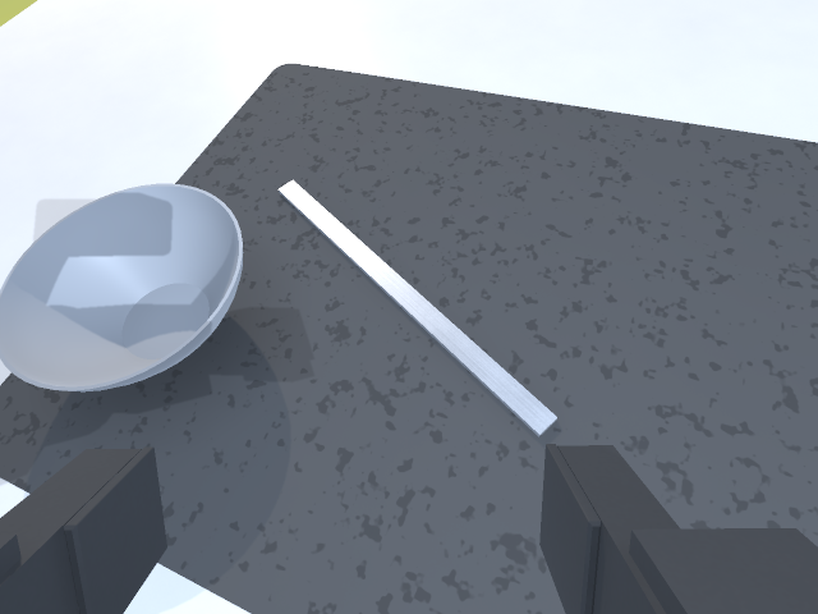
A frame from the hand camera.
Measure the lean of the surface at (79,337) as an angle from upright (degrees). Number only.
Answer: 44
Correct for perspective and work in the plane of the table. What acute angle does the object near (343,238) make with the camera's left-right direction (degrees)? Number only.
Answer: 49
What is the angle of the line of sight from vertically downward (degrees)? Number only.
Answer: 33
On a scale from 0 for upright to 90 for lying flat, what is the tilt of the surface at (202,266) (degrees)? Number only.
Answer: 46
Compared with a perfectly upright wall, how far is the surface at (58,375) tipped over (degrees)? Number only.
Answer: 34
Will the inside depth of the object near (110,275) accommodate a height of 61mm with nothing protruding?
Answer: No.
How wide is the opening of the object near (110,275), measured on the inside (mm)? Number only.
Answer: 113
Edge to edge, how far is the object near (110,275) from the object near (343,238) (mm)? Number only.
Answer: 53
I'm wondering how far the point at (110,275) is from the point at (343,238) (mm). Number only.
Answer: 127
